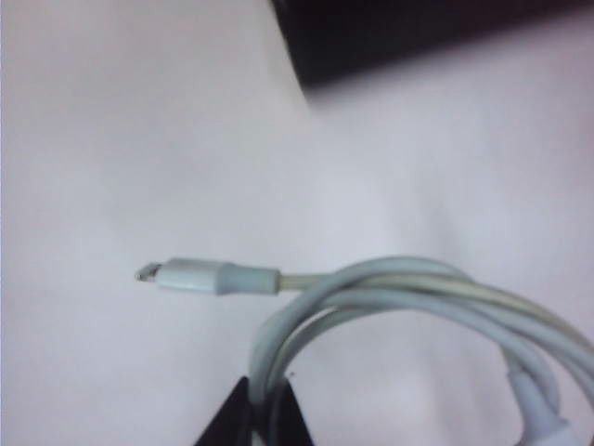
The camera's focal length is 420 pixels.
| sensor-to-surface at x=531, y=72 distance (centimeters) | 14.9 |
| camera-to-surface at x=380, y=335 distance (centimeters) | 15.9 |
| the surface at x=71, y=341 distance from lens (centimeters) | 18.5 |
